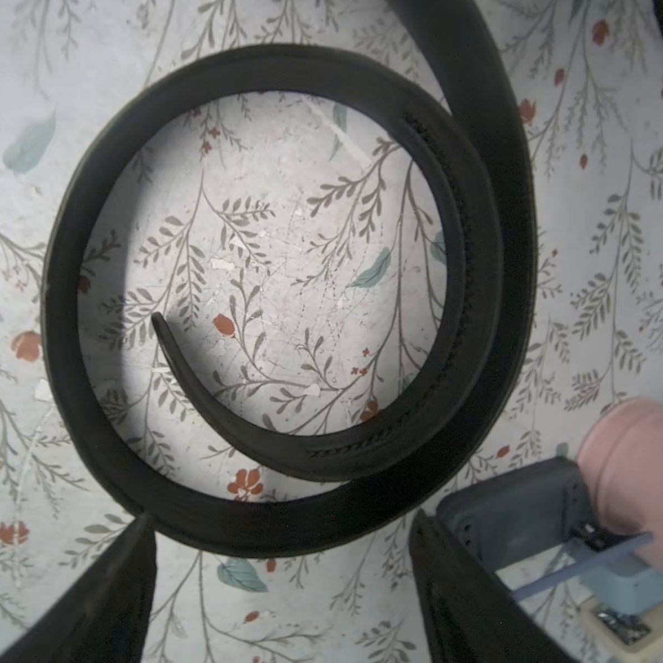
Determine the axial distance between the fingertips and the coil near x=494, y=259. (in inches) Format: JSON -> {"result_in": 4.2}
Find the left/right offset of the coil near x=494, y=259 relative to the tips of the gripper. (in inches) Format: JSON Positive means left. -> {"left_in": -3.7}
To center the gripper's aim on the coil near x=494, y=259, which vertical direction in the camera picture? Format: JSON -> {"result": "up"}
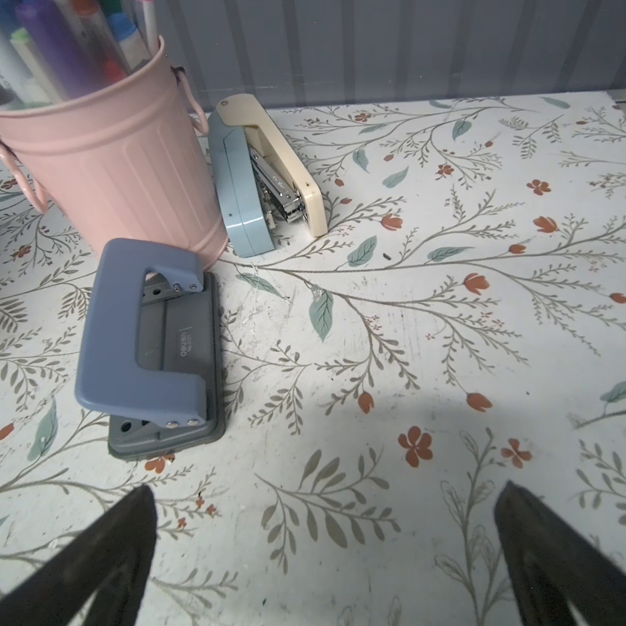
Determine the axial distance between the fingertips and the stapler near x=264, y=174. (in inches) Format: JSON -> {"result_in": 8.1}
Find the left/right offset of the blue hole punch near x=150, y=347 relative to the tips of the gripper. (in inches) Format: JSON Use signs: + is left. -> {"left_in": 4.2}
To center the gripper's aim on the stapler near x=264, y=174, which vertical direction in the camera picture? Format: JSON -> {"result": "up"}
